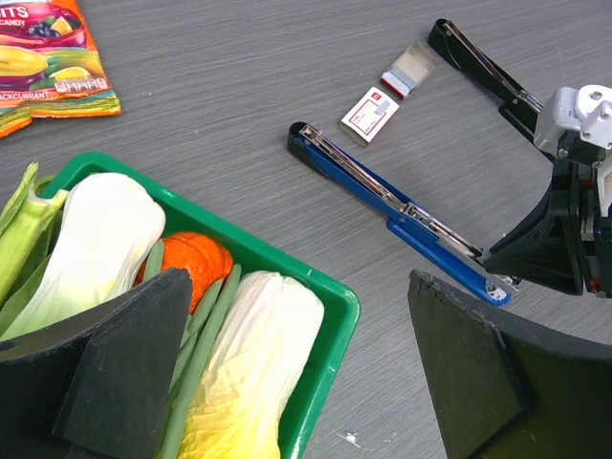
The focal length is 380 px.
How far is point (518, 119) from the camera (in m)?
0.48
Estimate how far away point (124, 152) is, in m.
0.35
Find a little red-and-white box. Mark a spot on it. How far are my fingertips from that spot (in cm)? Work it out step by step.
Where the fingertips would meet: pixel (298, 277), depth ~ 14.9 cm
Little red-and-white box: pixel (370, 114), depth ~ 41.9 cm
Ahead = object depth - fingertip depth = 41.9 - 14.9 = 27.0 cm
Right of the fingertips ~ 7.4 cm
Down from the fingertips ~ -14.9 cm
Distance = sqrt(ahead**2 + right**2 + down**2) = sqrt(27.0**2 + 7.4**2 + (-14.9)**2) = 31.7 cm
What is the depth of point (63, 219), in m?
0.22
